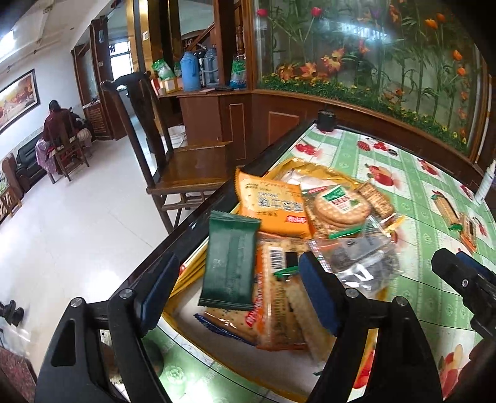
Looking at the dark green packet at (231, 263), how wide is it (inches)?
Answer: Around 1.7 inches
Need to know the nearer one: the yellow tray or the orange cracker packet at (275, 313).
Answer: The orange cracker packet
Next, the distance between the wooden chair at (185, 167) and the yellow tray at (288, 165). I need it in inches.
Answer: Around 27.7 inches
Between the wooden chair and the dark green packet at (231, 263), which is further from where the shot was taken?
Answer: The wooden chair
